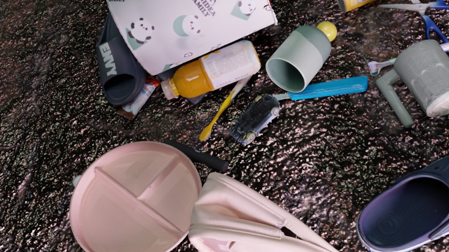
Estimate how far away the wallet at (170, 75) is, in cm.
102.5
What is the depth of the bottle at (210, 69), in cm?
96.3
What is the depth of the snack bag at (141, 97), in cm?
102.2
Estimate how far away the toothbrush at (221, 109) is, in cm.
96.4
